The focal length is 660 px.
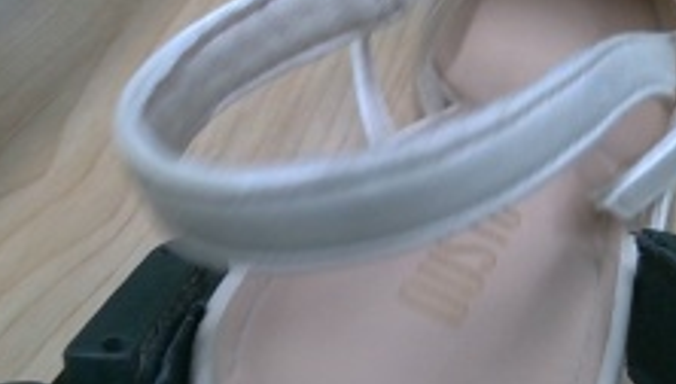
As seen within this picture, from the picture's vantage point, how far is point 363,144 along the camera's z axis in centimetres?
18.3

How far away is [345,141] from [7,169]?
0.090 meters

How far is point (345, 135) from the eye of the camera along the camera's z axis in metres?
0.185

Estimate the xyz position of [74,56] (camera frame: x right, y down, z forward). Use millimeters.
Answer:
(-78, -40, 202)

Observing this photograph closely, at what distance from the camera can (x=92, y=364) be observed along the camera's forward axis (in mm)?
67

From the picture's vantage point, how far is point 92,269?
6.22 inches

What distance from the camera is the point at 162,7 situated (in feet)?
0.712

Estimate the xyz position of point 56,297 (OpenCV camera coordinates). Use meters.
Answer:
(-0.065, 0.025, 0.153)

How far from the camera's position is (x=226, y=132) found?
185mm

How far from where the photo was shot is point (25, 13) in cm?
21.4

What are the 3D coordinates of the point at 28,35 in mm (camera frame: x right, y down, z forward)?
(-94, -48, 208)

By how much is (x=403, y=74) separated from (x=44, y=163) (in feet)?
0.340

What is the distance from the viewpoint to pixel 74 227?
166 millimetres

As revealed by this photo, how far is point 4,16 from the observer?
0.699 ft
